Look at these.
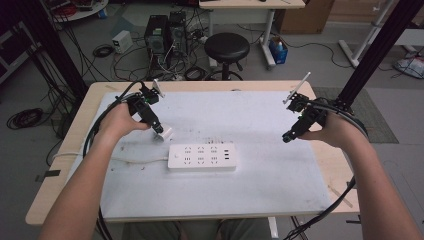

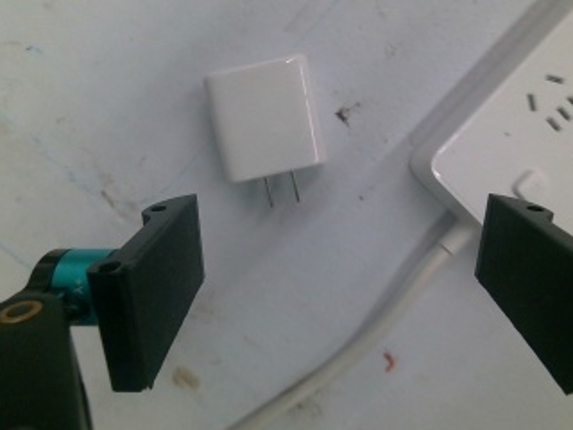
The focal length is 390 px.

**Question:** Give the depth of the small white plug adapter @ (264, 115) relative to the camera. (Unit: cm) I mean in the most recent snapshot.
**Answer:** I'd say 16.6 cm.

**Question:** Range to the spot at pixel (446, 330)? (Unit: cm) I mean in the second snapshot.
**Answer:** The depth is 20.9 cm.

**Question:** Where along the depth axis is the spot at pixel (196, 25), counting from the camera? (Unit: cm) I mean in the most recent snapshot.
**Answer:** 19.0 cm.

